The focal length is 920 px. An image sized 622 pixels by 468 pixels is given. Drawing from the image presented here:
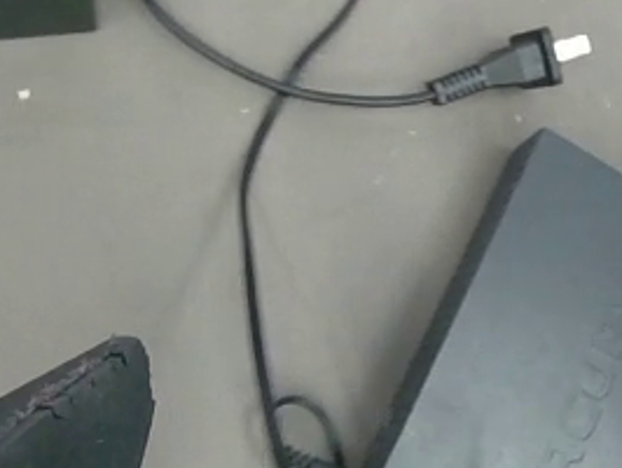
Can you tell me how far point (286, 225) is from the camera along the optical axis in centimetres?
29.5

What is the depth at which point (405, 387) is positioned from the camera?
0.280 meters

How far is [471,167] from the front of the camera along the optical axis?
0.311 metres

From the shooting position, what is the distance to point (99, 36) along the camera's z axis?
0.299 m

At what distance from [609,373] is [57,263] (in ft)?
0.560

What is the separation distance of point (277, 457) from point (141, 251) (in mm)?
75

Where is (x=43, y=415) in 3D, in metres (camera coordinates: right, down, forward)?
(-0.032, 0.022, 0.113)

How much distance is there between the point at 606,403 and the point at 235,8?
176mm

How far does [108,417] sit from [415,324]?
0.173 metres

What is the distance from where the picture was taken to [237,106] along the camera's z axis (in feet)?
0.989

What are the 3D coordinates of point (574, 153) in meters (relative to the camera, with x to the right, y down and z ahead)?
(0.085, -0.026, 0.289)

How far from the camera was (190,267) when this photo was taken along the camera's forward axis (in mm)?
287

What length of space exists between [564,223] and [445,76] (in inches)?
2.51

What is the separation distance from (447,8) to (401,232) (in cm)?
8.5

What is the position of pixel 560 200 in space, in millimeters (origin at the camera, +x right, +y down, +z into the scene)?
(79, -11, 285)

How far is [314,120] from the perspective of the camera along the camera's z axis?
0.305 m

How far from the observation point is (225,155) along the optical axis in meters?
0.297

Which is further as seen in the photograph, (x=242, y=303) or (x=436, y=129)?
(x=436, y=129)

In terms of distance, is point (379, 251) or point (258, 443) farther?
point (379, 251)

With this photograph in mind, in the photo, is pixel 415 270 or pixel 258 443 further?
pixel 415 270

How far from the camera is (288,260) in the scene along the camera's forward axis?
29.2cm
